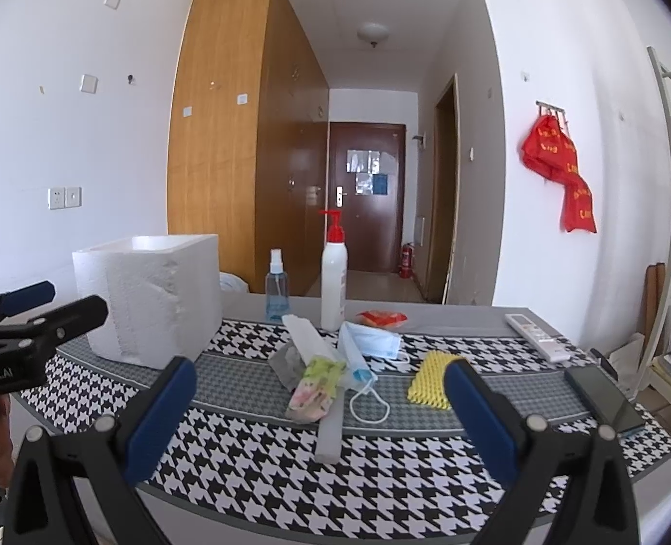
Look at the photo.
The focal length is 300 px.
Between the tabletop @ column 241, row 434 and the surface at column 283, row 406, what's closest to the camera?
The tabletop @ column 241, row 434, by the look of it.

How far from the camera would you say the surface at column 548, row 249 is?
That's 1.3 metres.

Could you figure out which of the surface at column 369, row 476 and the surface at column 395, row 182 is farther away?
The surface at column 395, row 182, by depth.

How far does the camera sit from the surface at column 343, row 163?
It's about 3.8 metres away.

